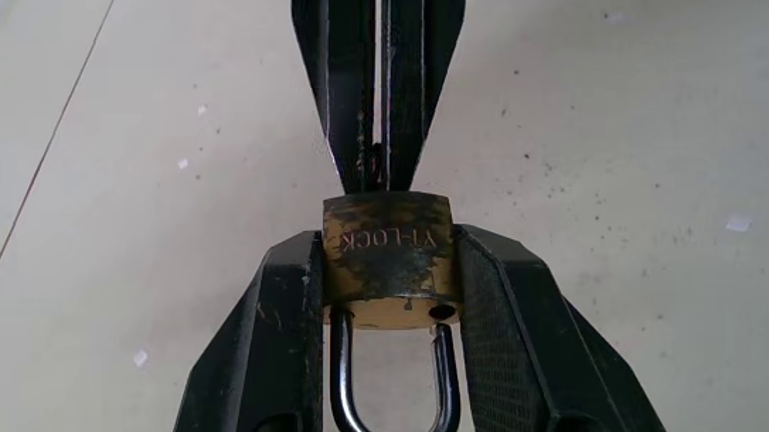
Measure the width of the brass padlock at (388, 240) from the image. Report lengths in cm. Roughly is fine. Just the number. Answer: 2
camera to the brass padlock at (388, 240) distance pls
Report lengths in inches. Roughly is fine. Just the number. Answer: 4
